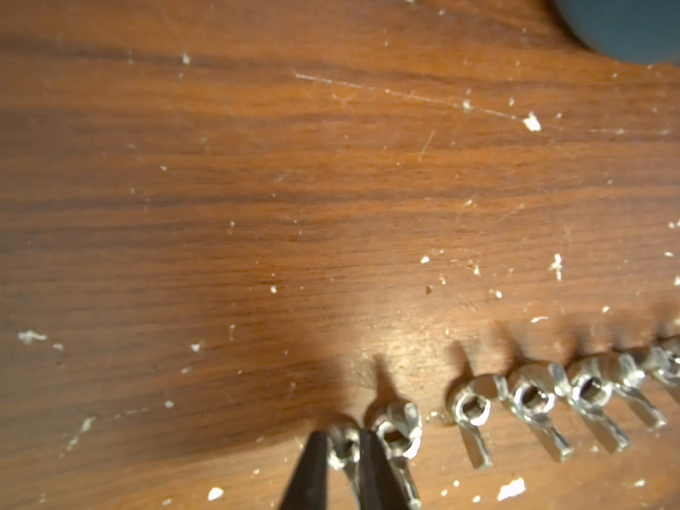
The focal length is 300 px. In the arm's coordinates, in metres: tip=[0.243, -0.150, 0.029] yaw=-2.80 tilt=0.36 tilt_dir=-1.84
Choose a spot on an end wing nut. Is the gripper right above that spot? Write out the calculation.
End wing nut: at (344, 446)
Going straight down, the gripper lands at: (332, 411)
Offset right in the picture ≈ 0.003 m
Offset up in the picture ≈ -0.012 m
Picture right, in the arm's axes = (cos(yaw), sin(yaw)) = (cos(-2.80), sin(-2.80)) = (-0.942, -0.335)
Picture up, in the arm's axes = (-sin(yaw), cos(yaw)) = (0.335, -0.942)
Move = offset right * picture right + offset up * picture up = 0.003 * (-0.942, -0.335) + (-0.012) * (0.335, -0.942) = (-0.007, 0.010) m
New position = tip + move = (0.243, -0.150) + (-0.007, 0.010) = (0.236, -0.140) m
Length of the move = sqrt((-0.007)^2 + 0.010^2) = 0.012 m
Lined up (within 0.02 m)? 0.012 < 0.02, so yes
